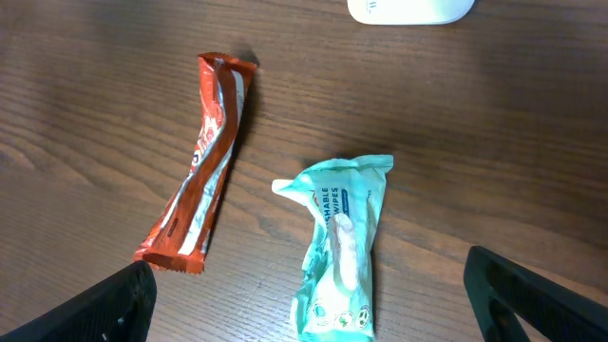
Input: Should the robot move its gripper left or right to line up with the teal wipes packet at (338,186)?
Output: right
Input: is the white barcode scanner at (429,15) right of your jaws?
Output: yes
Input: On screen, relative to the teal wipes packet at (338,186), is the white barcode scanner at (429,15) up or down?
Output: up
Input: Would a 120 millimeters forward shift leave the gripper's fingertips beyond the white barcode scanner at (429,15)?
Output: no
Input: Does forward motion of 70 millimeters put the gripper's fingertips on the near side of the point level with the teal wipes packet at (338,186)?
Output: yes
